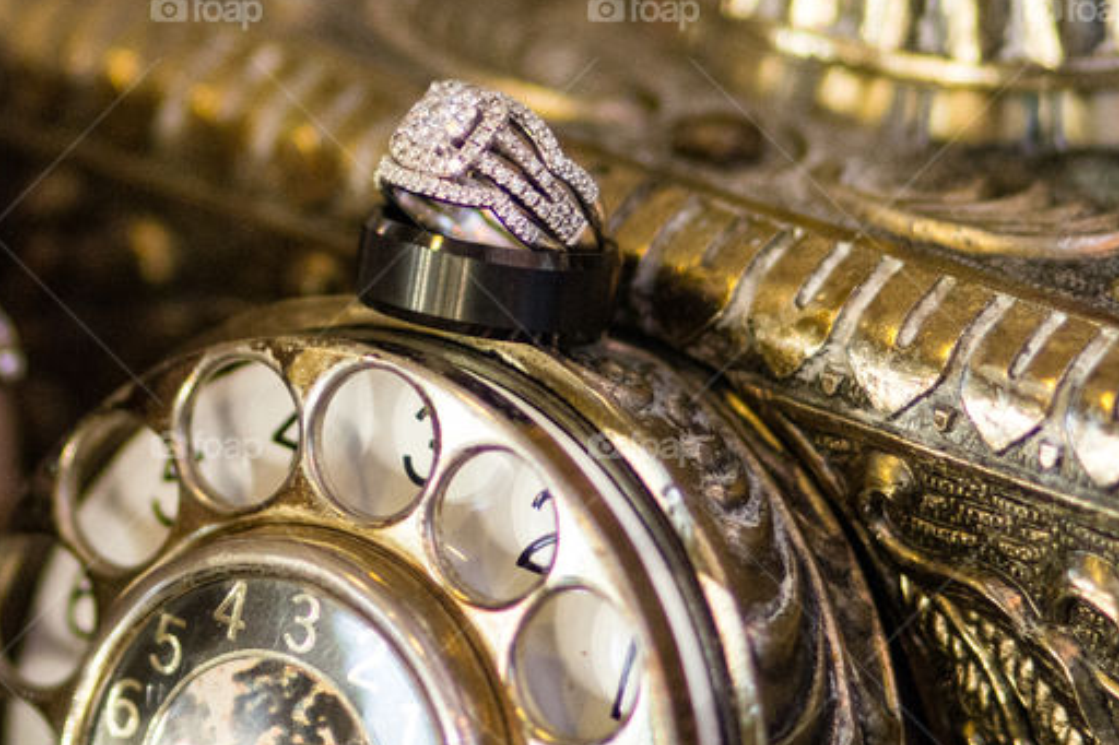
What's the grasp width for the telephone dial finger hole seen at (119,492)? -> 0.014 m
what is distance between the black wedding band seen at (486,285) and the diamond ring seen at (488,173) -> 0.009 m
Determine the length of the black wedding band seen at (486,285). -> 0.022 m
